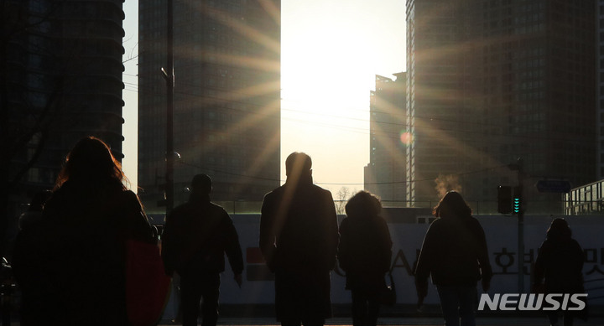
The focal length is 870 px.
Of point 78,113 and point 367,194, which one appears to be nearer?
point 367,194

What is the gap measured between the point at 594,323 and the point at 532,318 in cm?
194

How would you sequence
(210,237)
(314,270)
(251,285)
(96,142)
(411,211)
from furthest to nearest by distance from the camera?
(411,211) → (251,285) → (210,237) → (314,270) → (96,142)

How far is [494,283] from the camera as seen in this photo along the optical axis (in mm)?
20188

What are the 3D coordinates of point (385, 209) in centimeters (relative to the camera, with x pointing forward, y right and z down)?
(4847, 463, 256)

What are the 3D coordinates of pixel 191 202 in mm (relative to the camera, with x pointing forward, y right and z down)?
(8406, -1062, 380)

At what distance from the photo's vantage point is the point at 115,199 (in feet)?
13.7

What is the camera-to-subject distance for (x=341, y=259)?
9320 millimetres

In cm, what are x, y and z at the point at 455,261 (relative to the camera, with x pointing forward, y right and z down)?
(818, 143, 93)

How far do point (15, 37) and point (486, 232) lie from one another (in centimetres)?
1135

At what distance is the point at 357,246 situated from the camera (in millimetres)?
9195

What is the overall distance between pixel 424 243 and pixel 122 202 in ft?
15.3

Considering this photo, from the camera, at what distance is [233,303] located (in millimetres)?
19312

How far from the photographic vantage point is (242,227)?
64.5 ft

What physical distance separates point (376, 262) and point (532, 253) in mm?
11922

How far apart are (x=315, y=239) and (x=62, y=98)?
9866 mm

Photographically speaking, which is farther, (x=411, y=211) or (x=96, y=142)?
(x=411, y=211)

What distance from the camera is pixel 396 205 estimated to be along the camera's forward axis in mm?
49469

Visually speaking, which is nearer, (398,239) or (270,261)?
(270,261)

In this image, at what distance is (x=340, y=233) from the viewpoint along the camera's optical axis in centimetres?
948

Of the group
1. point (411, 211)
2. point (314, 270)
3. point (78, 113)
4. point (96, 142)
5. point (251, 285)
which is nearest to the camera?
point (96, 142)

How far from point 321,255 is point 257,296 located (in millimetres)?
12923

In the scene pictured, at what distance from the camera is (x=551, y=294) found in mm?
10484
